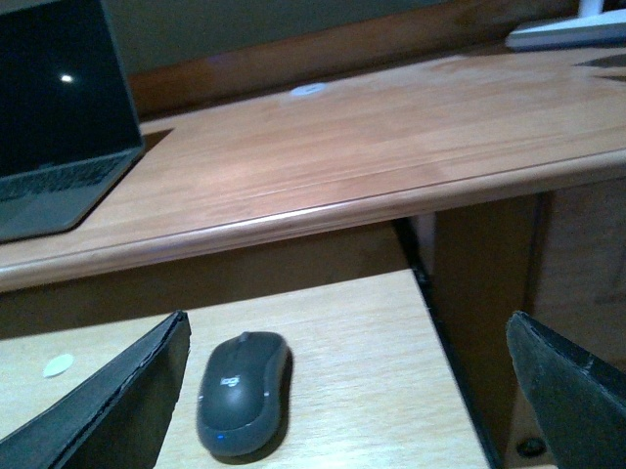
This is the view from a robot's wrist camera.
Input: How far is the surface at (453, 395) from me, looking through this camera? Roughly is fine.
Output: about 239 mm
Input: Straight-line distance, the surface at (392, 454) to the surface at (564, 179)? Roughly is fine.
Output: about 237 mm
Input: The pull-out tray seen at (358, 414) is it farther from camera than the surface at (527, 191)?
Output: no
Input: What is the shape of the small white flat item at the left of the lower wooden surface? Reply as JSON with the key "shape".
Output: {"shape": "round"}
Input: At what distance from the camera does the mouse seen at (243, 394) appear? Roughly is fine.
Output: about 233 mm
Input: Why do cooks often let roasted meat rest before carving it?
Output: Resting helps the meat keep more of its juices when it is cut.
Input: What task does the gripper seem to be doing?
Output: Reaching for the computer mouse
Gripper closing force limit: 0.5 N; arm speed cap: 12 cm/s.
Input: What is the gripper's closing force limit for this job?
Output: 0.5 N
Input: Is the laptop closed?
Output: No, the laptop is open.
